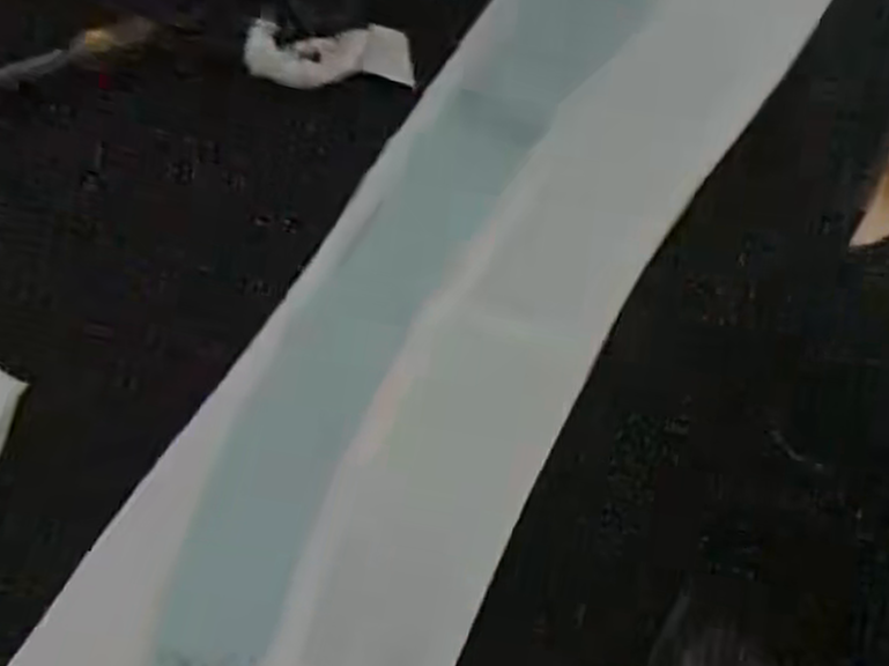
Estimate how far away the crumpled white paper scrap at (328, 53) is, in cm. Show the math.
Endpoints: (242, 52), (412, 62)
True span ≈ 8.5 cm
Apparent span = √((412 - 242)² + (62 - 52)²) = 170 px
Focal length ≈ 920 px
Depth = focal length × true span / apparent span = 920 × 8.5 / 170 = 46.0 cm
